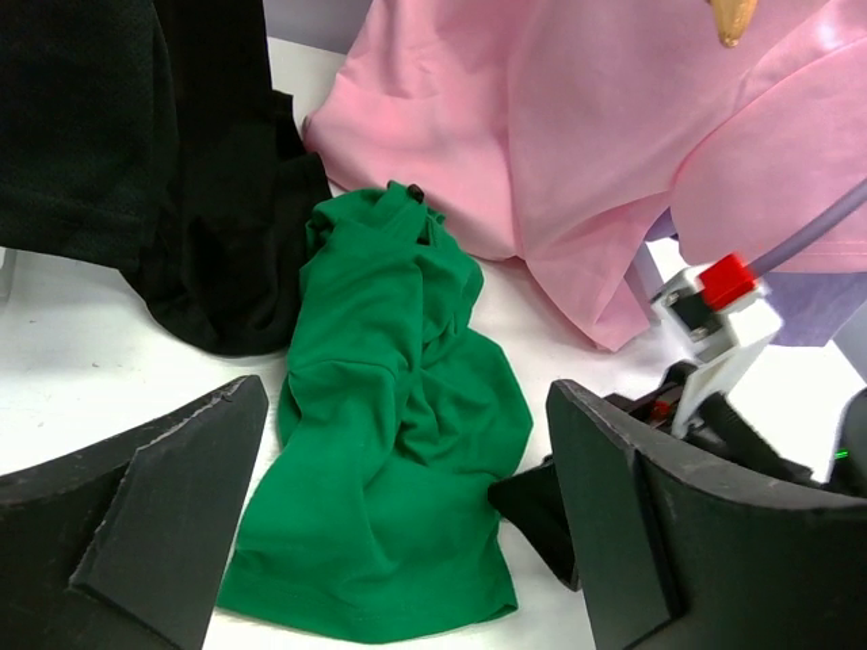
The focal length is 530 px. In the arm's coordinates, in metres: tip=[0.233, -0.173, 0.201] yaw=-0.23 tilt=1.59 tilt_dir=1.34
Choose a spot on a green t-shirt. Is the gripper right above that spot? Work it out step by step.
Green t-shirt: pixel (369, 545)
Where the gripper would land: (292, 559)
Error right in the image ~ 0.035 m
Error up in the image ~ 0.007 m
Image right, in the arm's axes = (cos(yaw), sin(yaw)) = (cos(-0.23), sin(-0.23)) = (0.974, -0.228)
Image up, in the arm's axes = (-sin(yaw), cos(yaw)) = (0.228, 0.974)
Move = error right * image right + error up * image up = 0.035 * (0.974, -0.228) + 0.007 * (0.228, 0.974) = (0.036, -0.001) m
Target = tip + move = (0.233, -0.173) + (0.036, -0.001) = (0.269, -0.174) m
Distance to move = sqrt(0.036**2 + (-0.001)**2) = 0.036 m
Lined up (within 0.02 m)? 0.036 >= 0.02, so no
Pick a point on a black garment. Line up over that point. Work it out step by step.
Black garment: pixel (157, 165)
Where the gripper would land: (292, 559)
Error right in the image ~ -0.087 m
Error up in the image ~ 0.071 m
Image right, in the arm's axes = (cos(yaw), sin(yaw)) = (cos(-0.23), sin(-0.23)) = (0.974, -0.228)
Image up, in the arm's axes = (-sin(yaw), cos(yaw)) = (0.228, 0.974)
Move = error right * image right + error up * image up = -0.087 * (0.974, -0.228) + 0.071 * (0.228, 0.974) = (-0.069, 0.089) m
Target = tip + move = (0.233, -0.173) + (-0.069, 0.089) = (0.164, -0.084) m
Distance to move = sqrt((-0.069)**2 + 0.089**2) = 0.113 m
Lined up already (within 0.02 m)? 0.113 >= 0.02, so no
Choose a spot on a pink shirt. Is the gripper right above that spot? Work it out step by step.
Pink shirt: pixel (552, 122)
Where the gripper would land: (292, 559)
Error right in the image ~ 0.140 m
Error up in the image ~ 0.335 m
Image right, in the arm's axes = (cos(yaw), sin(yaw)) = (cos(-0.23), sin(-0.23)) = (0.974, -0.228)
Image up, in the arm's axes = (-sin(yaw), cos(yaw)) = (0.228, 0.974)
Move = error right * image right + error up * image up = 0.140 * (0.974, -0.228) + 0.335 * (0.228, 0.974) = (0.213, 0.294) m
Target = tip + move = (0.233, -0.173) + (0.213, 0.294) = (0.446, 0.121) m
Distance to move = sqrt(0.213**2 + 0.294**2) = 0.363 m
Lined up (within 0.02 m)? 0.363 >= 0.02, so no
